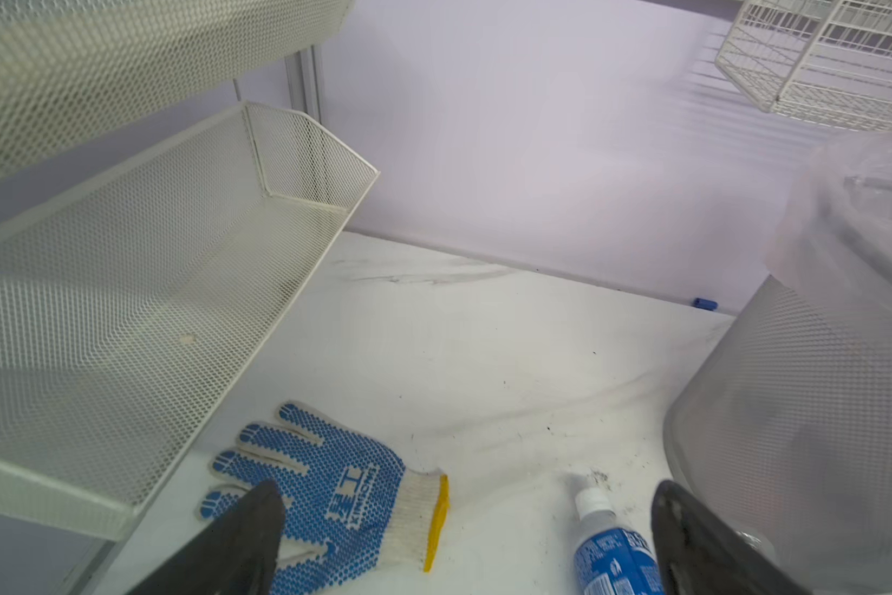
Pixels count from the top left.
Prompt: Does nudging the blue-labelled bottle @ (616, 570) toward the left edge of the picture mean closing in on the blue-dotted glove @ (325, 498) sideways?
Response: yes

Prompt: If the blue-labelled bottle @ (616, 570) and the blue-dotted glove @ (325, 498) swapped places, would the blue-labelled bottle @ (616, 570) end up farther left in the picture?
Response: yes

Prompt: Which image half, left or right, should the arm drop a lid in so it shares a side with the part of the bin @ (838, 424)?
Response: right

